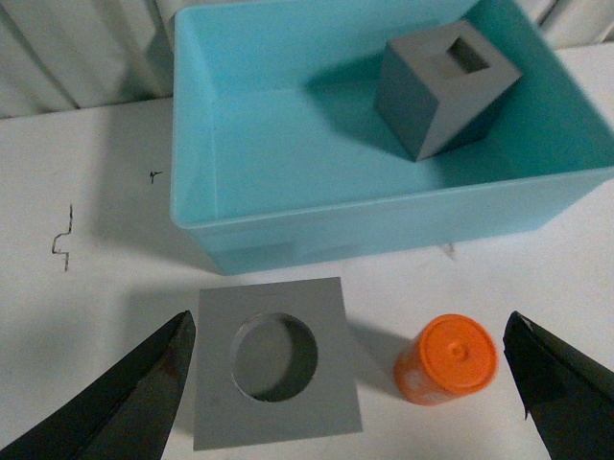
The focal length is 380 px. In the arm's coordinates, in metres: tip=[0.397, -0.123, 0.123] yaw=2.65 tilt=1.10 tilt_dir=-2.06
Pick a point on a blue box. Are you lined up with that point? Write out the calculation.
Blue box: pixel (385, 205)
Where the gripper would land, going straight down: (318, 402)
Offset right in the image ≈ 0.042 m
Offset up in the image ≈ 0.114 m
Image right, in the arm's axes = (cos(yaw), sin(yaw)) = (cos(2.65), sin(2.65)) = (-0.882, 0.472)
Image up, in the arm's axes = (-sin(yaw), cos(yaw)) = (-0.472, -0.882)
Move = offset right × image right + offset up × image up = 0.042 × (-0.882, 0.472) + 0.114 × (-0.472, -0.882) = (-0.091, -0.081) m
Goal = tip + move = (0.397, -0.123) + (-0.091, -0.081) = (0.306, -0.204) m
Distance to move = √((-0.091)² + (-0.081)²) = 0.122 m
Lined up (within 0.02 m)? 0.122 ≥ 0.02, so no
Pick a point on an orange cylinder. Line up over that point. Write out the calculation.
Orange cylinder: pixel (447, 359)
Where the gripper would land, going straight down: (318, 402)
Offset right in the image ≈ 0.074 m
Offset up in the image ≈ 0.023 m
Image right, in the arm's axes = (cos(yaw), sin(yaw)) = (cos(2.65), sin(2.65)) = (-0.882, 0.472)
Image up, in the arm's axes = (-sin(yaw), cos(yaw)) = (-0.472, -0.882)
Move = offset right × image right + offset up × image up = 0.074 × (-0.882, 0.472) + 0.023 × (-0.472, -0.882) = (-0.076, 0.015) m
Goal = tip + move = (0.397, -0.123) + (-0.076, 0.015) = (0.321, -0.108) m
Distance to move = √((-0.076)² + 0.015²) = 0.077 m
Lined up before the move (within 0.02 m)? 0.077 ≥ 0.02, so no
